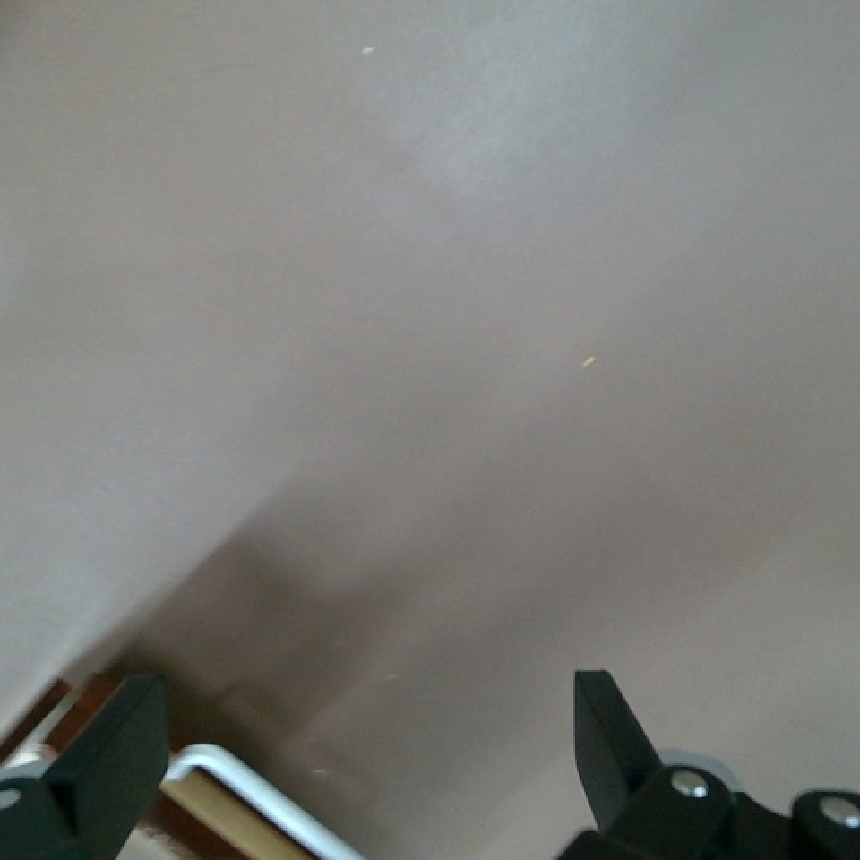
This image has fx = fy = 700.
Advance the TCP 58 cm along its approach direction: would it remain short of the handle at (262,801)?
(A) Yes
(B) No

B

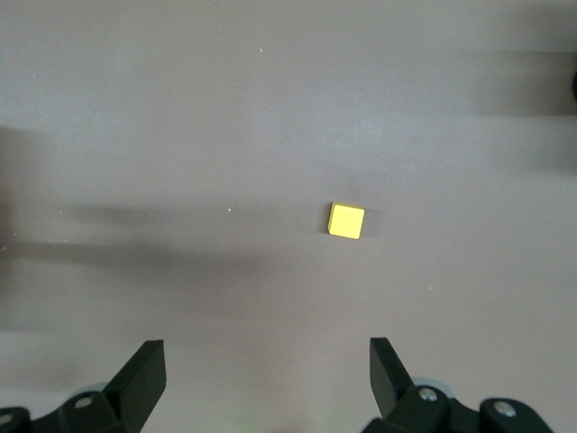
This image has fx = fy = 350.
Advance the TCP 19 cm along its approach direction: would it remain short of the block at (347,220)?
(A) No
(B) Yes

B

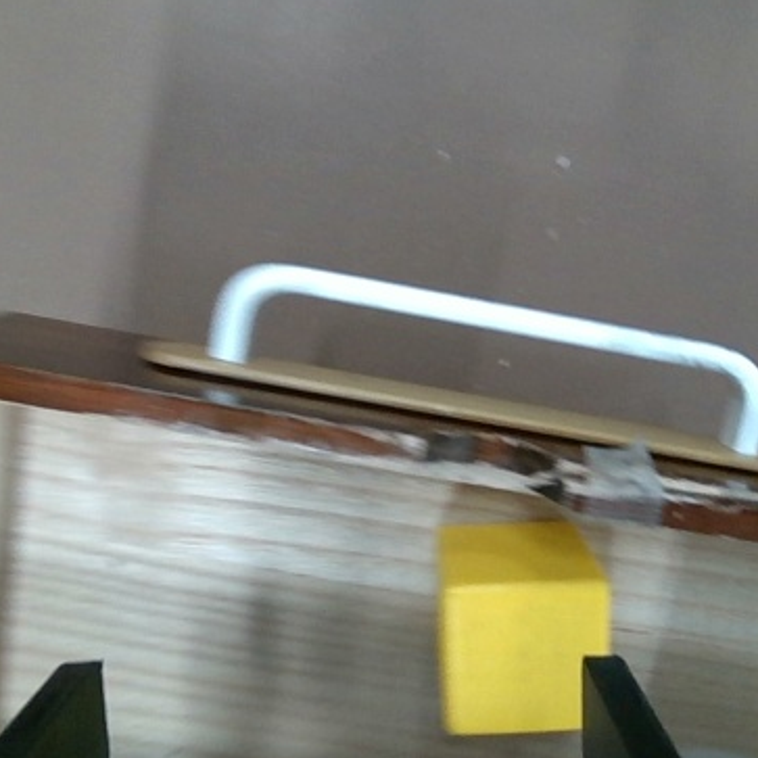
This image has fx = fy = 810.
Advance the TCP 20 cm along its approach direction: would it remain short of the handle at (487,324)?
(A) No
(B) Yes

A

